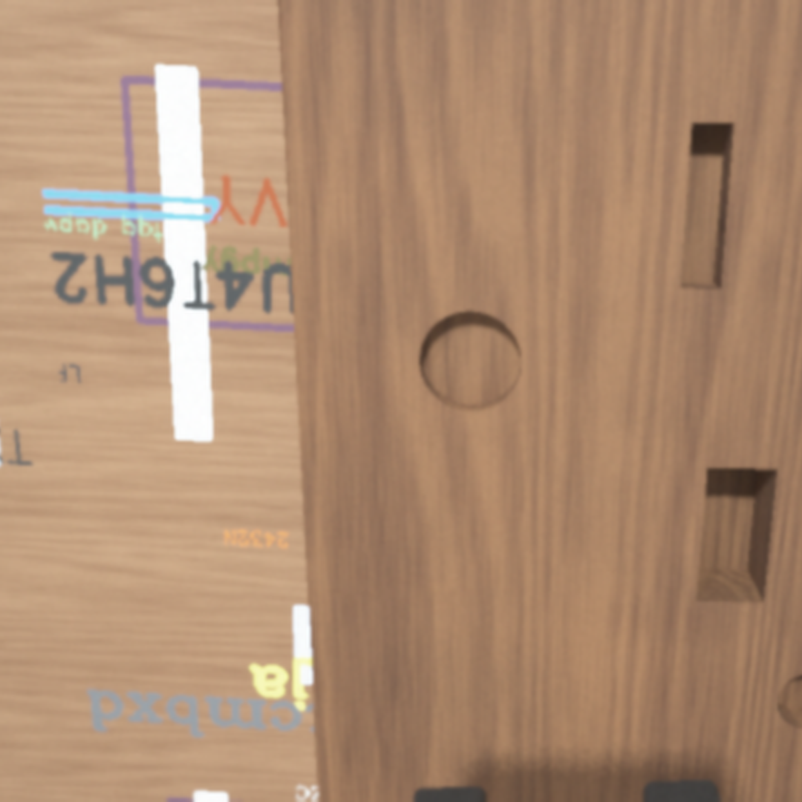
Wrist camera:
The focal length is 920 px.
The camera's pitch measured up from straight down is 18°.
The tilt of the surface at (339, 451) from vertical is 90°.
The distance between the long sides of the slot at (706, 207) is 0.005 m.
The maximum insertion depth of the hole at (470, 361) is 0.003 m.
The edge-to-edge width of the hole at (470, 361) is 0.014 m.
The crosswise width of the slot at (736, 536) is 0.010 m.
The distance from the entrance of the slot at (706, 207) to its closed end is 0.006 m.
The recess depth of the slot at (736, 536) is 0.011 m.
